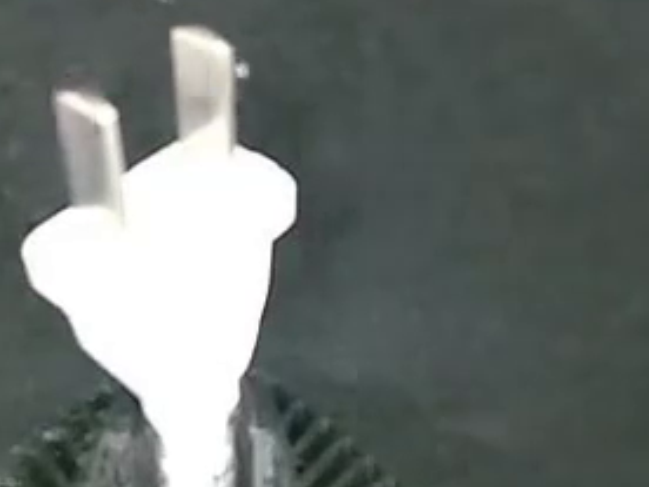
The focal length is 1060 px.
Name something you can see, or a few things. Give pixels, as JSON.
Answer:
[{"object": "white plug", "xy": [161, 250]}]

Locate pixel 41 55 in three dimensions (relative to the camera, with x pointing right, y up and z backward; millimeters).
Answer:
(-29, 19, -108)

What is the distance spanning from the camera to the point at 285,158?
11.4 cm

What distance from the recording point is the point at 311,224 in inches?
4.62

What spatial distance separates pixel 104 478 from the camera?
10.7cm

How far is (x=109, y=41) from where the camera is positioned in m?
0.107

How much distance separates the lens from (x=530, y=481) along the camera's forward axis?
0.441ft

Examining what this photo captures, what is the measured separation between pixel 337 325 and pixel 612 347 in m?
0.032

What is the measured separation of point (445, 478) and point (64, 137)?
63 millimetres

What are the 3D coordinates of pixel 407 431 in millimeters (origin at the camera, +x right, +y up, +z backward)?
(10, -23, -130)

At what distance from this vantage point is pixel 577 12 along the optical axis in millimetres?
109

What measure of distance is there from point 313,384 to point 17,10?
54 mm

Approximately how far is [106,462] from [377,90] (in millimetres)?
47

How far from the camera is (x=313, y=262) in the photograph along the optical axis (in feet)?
0.392

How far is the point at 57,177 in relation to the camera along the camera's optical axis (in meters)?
0.113
